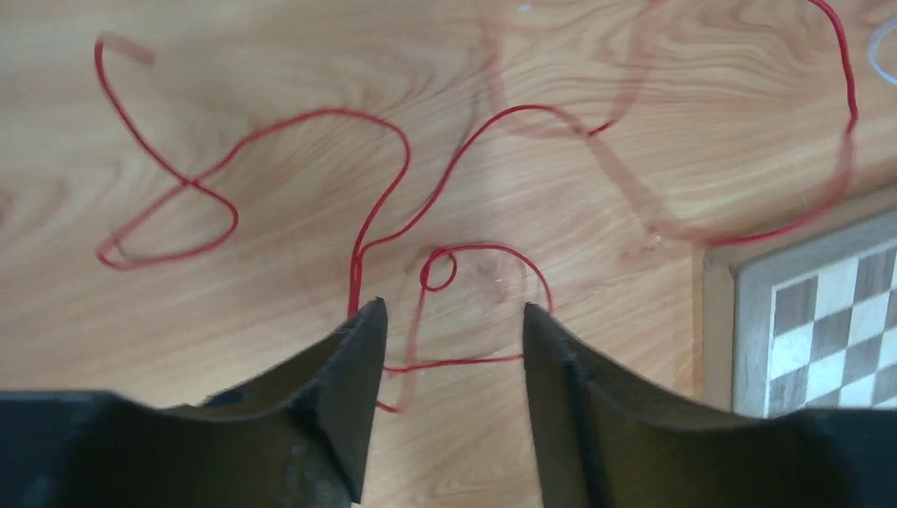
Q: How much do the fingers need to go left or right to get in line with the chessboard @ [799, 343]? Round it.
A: Right by 20 centimeters.
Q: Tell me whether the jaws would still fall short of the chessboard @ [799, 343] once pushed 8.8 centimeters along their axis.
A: No.
